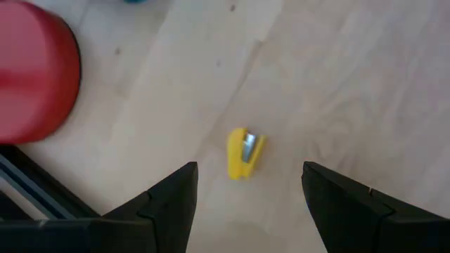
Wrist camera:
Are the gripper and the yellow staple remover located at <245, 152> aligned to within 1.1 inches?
Yes
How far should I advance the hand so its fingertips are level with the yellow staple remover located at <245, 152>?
Around 5.4 centimetres
